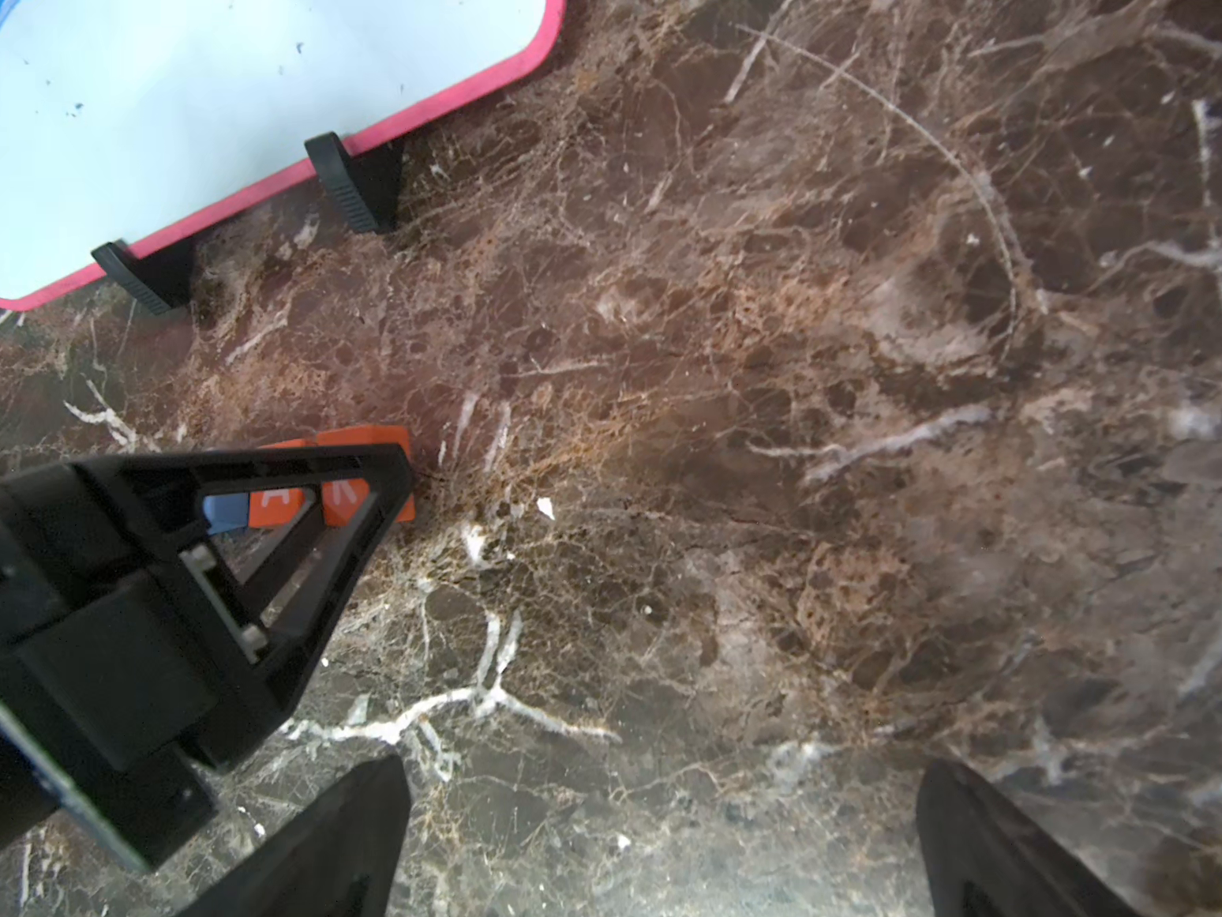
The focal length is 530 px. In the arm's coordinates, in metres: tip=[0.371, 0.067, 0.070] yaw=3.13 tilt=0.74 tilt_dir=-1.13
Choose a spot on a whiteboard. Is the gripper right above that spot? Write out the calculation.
Whiteboard: pixel (142, 110)
Where the gripper would land: (737, 724)
Gap right in the image ≈ -0.209 m
Gap up in the image ≈ 0.199 m
Image right, in the arm's axes = (cos(yaw), sin(yaw)) = (cos(3.13), sin(3.13)) = (-1.000, 0.012)
Image up, in the arm's axes = (-sin(yaw), cos(yaw)) = (-0.012, -1.000)
Move = gap right × image right + gap up × image up = -0.209 × (-1.000, 0.012) + 0.199 × (-0.012, -1.000) = (0.207, -0.202) m
New position = tip + move = (0.371, 0.067) + (0.207, -0.202) = (0.578, -0.135) m
Length of the move = √(0.207² + (-0.202)²) = 0.289 m
Lined up (within 0.02 m)? 0.289 ≥ 0.02, so no
